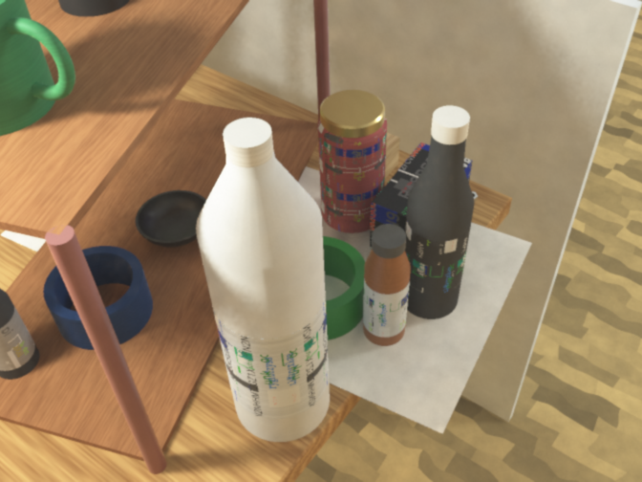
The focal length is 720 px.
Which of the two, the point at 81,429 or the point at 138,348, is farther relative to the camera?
the point at 138,348

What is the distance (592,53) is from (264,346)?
71.7 cm

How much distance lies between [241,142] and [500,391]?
1.345m

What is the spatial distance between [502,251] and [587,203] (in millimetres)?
1541

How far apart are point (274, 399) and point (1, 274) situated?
383 mm

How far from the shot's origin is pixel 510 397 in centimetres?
162.4

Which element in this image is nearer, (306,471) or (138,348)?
(138,348)

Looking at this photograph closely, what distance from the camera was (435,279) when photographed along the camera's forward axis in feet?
2.240

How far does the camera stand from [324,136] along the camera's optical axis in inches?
28.64

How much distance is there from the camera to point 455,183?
0.612m

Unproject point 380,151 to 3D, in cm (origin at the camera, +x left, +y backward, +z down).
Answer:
(-6.2, -74.1, -9.3)

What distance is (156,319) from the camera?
0.730m

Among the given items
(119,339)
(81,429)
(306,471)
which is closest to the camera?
(81,429)

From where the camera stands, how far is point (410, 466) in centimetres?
162.2

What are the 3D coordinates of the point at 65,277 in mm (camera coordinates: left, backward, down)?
(155, -436, 22)

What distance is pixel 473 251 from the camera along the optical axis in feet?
2.595

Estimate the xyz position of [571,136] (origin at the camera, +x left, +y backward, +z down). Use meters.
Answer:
(-0.389, -1.103, -0.162)

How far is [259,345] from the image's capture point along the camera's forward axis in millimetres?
534

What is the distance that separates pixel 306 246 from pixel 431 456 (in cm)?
128.3

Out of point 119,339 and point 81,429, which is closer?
point 81,429

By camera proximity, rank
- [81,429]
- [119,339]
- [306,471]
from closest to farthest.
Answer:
1. [81,429]
2. [119,339]
3. [306,471]

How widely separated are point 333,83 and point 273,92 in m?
0.176

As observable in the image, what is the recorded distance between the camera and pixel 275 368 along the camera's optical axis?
555mm
